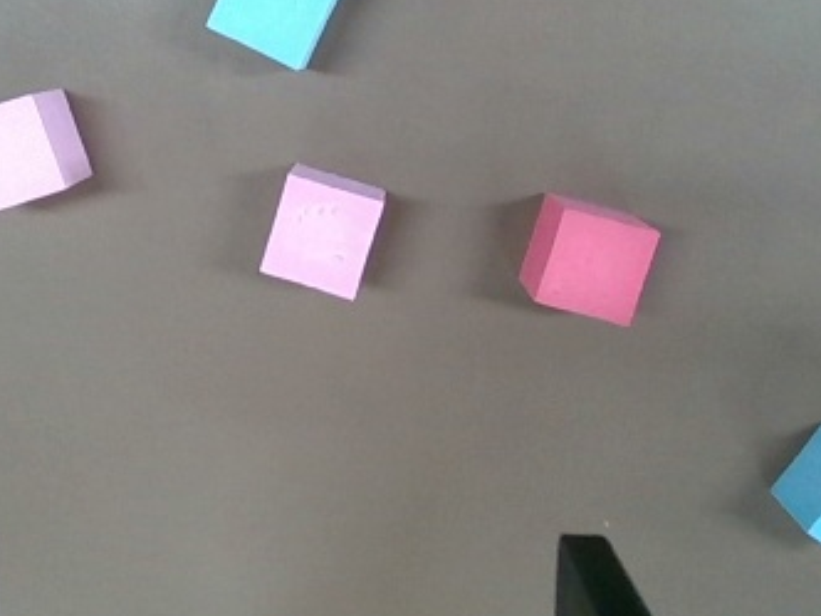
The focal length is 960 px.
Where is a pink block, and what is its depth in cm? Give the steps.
Location: (16, 149)
Edges: (0, 102), (33, 201)
Apparent size = √((33 − 0)² + (201 − 102)²) = 104 px
Actual size ≈ 6.1 cm
Depth = focal length × actual size ÷ apparent size = 960 × 6.1 ÷ 104 = 56.3 cm
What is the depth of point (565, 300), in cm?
57.3
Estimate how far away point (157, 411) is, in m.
0.66
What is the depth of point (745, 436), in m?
0.65
